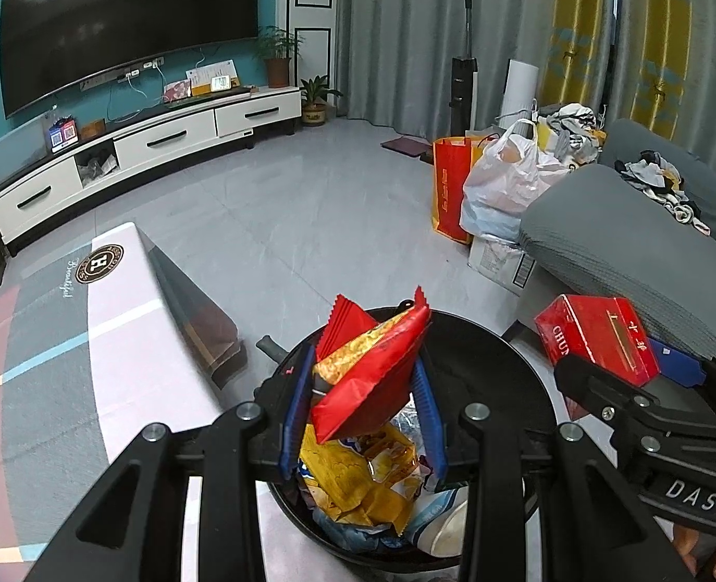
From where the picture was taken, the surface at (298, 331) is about 0.81 meters away.
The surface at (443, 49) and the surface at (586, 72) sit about 0.90 meters from each other.
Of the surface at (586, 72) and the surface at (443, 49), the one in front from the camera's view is the surface at (586, 72).
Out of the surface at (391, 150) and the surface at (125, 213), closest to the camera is the surface at (125, 213).
